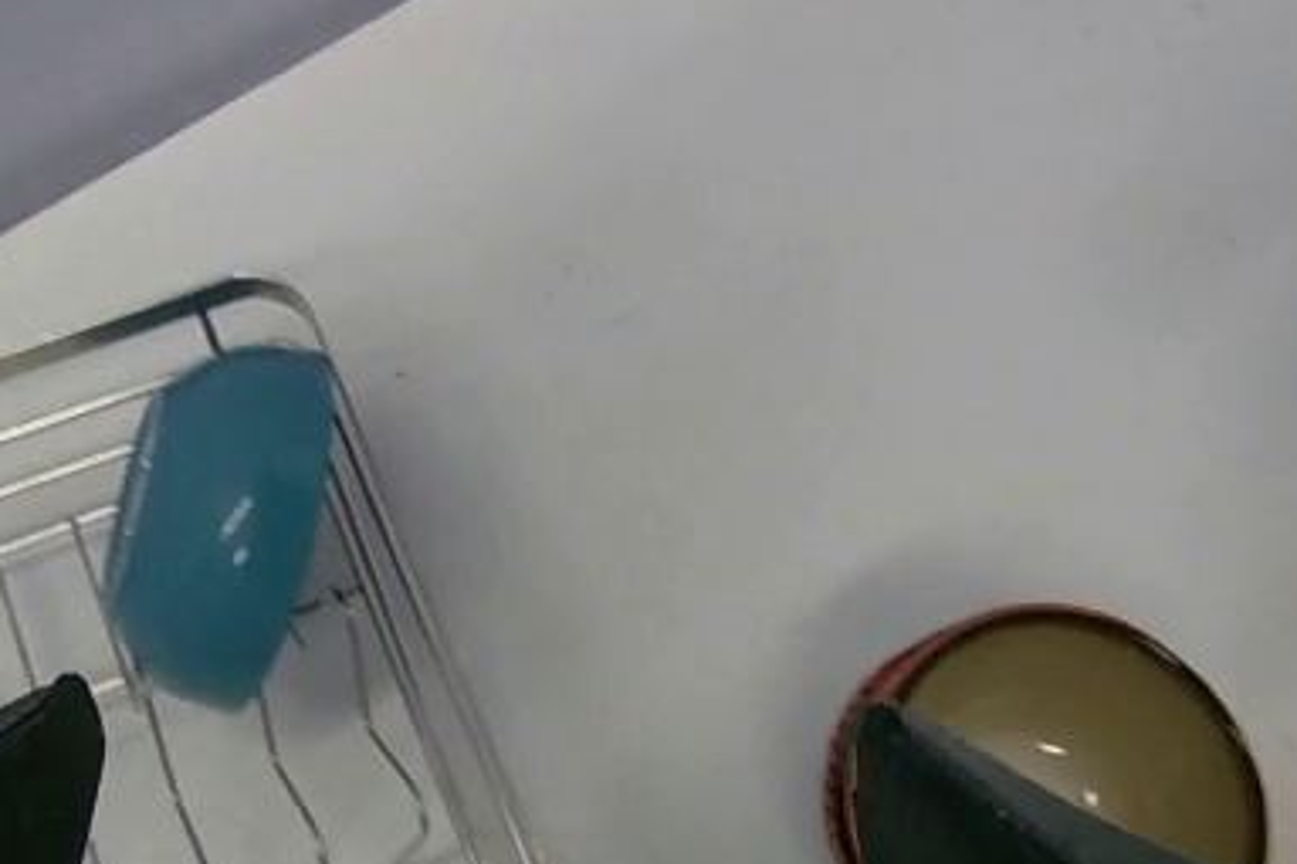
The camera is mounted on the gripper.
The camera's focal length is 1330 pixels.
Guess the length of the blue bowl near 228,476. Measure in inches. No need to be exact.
It's 4 in long.

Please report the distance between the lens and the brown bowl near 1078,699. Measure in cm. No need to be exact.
41 cm or so.

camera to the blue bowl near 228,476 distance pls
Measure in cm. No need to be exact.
About 37 cm.

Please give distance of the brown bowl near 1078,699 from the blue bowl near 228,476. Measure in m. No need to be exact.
Roughly 0.26 m in a straight line.

